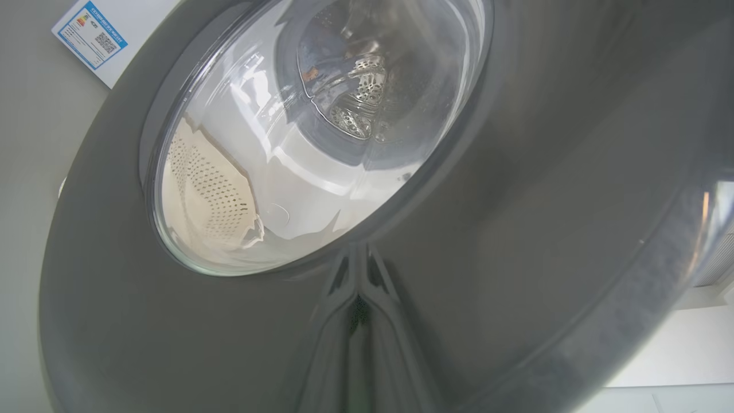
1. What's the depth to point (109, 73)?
17.9in
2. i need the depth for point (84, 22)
15.3in
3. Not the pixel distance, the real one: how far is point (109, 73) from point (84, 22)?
3.3in
